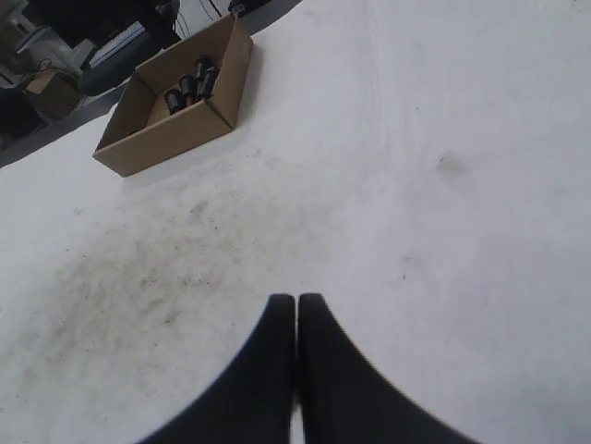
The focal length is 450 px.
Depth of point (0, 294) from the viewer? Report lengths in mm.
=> 479mm
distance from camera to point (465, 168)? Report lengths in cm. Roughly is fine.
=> 26cm
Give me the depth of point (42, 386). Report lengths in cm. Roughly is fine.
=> 35cm
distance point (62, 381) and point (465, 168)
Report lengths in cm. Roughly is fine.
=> 32cm
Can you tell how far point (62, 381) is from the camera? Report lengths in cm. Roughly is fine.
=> 34cm
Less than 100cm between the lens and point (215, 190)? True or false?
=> true
